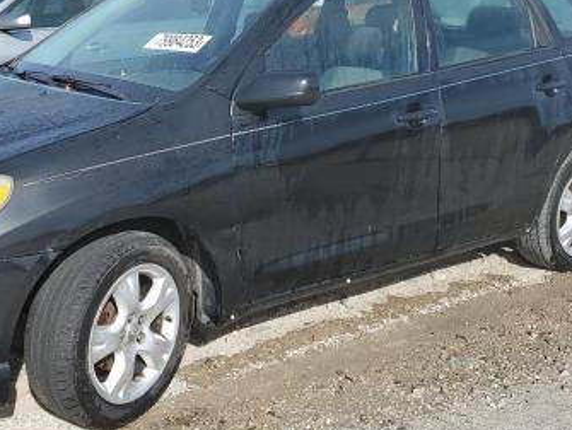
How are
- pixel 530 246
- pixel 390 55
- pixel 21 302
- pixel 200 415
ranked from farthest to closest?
pixel 530 246 > pixel 390 55 > pixel 200 415 > pixel 21 302

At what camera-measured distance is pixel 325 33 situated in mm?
3920

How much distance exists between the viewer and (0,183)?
2.93m

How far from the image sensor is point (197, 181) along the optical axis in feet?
11.0

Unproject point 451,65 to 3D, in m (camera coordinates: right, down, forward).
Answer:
(0.78, -0.71, 4.35)

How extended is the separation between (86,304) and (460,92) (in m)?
2.17

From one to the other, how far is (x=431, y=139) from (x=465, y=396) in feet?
3.78

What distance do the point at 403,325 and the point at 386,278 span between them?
1.09 feet

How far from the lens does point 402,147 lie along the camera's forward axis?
4065 millimetres

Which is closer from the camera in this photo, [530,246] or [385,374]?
[385,374]

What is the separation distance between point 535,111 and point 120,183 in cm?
246

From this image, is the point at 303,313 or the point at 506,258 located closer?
the point at 303,313

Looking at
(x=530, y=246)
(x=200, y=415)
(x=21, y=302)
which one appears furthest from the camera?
(x=530, y=246)

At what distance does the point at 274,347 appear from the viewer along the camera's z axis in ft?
13.6

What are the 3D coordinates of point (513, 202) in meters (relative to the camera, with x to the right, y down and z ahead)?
(1.16, -0.07, 4.79)

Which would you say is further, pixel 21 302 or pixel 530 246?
pixel 530 246

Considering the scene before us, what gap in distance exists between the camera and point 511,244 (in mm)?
5410

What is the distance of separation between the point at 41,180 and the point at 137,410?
96 cm

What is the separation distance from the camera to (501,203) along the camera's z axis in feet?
15.5

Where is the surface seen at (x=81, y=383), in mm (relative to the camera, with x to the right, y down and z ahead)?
(-707, 581, 3089)

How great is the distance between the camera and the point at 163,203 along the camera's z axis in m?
3.25

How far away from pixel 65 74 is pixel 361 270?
158 centimetres

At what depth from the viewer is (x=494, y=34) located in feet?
15.3
